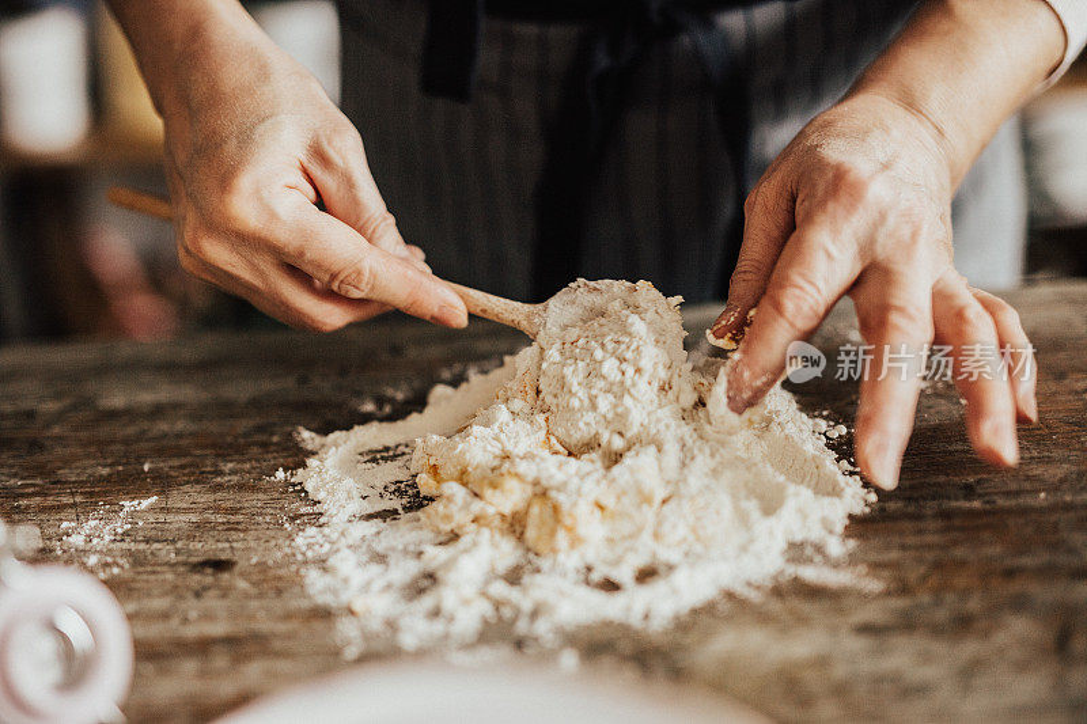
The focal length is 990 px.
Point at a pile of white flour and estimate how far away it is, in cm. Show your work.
Location: (571, 488)
Edges: (298, 537), (824, 443)
Span in the image = √((824 - 298)² + (537 - 443)²) = 534 px
Real span ≈ 19.1 cm
Depth = focal length · real span / span in the image = 990 · 19.1 / 534 = 35.4 cm
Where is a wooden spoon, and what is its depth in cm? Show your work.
Location: (469, 296)
Edges: (106, 194), (542, 321)
Span in the image = √((542 - 106)² + (321 - 194)²) = 454 px
Real span ≈ 19.9 cm
Depth = focal length · real span / span in the image = 990 · 19.9 / 454 = 43.4 cm
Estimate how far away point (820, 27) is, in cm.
52.1
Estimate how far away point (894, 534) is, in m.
0.337
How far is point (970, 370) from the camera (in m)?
0.339
